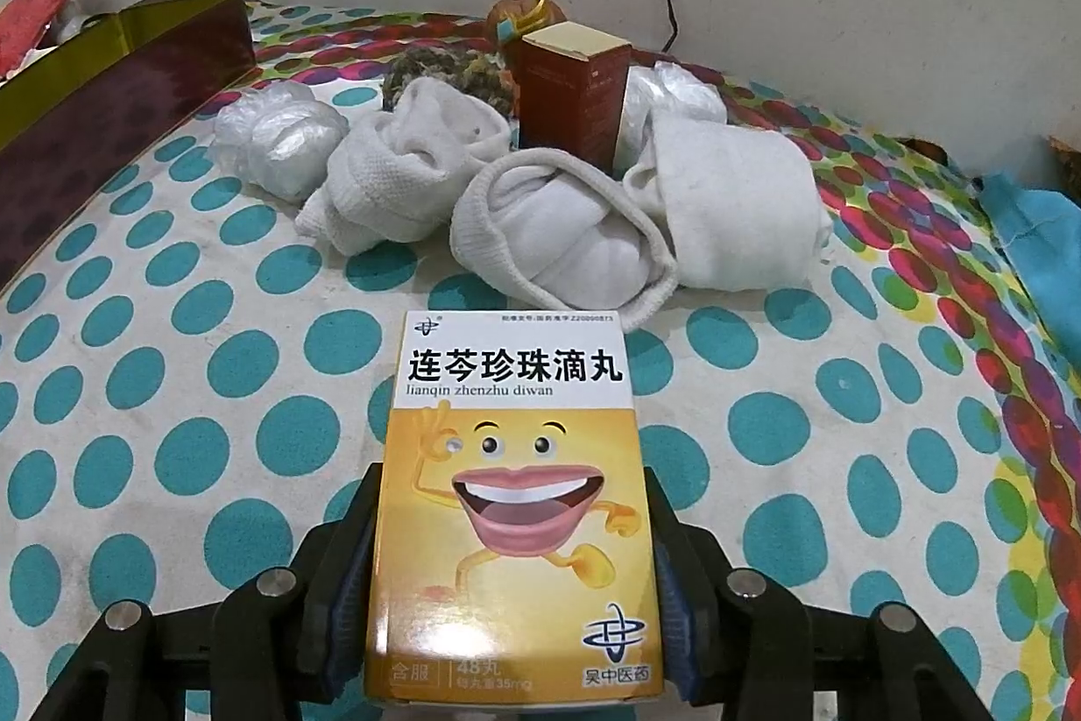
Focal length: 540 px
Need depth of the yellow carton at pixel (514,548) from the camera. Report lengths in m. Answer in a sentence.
The yellow carton at pixel (514,548) is at a depth of 0.09 m.
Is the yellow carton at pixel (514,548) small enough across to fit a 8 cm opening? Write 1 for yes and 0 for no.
1
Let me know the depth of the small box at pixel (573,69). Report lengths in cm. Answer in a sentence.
The range from the camera to the small box at pixel (573,69) is 16 cm.
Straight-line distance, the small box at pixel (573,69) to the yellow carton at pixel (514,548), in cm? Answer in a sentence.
The straight-line distance between the small box at pixel (573,69) and the yellow carton at pixel (514,548) is 14 cm.
